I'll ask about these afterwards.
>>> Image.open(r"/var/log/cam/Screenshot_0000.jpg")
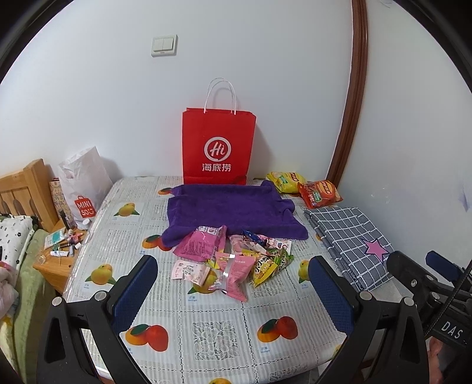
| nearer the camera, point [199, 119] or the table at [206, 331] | The table at [206, 331] |
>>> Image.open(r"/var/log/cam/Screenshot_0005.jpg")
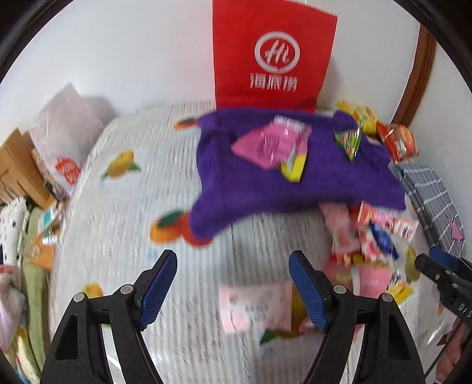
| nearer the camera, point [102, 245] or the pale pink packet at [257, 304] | The pale pink packet at [257, 304] |
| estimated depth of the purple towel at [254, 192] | 20.1 cm |
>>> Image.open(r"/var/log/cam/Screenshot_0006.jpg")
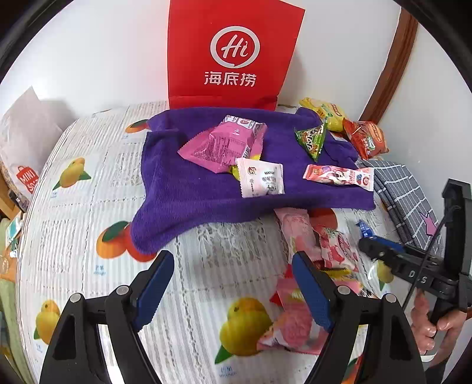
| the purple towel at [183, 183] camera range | 20.9 cm |
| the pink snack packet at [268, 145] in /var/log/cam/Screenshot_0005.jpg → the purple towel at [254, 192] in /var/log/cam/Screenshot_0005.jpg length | 9.3 cm |
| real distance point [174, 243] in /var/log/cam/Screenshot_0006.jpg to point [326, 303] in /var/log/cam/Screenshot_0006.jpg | 16.4 cm |
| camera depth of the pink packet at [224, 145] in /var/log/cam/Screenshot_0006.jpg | 23.0 cm |
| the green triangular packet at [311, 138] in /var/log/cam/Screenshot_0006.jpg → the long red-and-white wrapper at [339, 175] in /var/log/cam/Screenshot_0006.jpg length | 8.8 cm |
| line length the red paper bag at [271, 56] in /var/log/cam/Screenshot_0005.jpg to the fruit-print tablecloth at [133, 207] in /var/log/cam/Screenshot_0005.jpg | 34.1 cm |
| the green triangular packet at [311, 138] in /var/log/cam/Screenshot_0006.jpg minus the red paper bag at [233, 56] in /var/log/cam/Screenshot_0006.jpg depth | 5.9 cm |
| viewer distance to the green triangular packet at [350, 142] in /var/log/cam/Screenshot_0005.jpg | 27.7 cm |
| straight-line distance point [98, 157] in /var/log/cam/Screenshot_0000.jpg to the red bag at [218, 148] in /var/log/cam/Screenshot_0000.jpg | 46.1 cm |
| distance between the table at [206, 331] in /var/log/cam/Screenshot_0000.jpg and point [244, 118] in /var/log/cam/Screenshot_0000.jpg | 55.3 cm |
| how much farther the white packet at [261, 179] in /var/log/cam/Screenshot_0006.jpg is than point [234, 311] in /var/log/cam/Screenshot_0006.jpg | 4.7 cm |
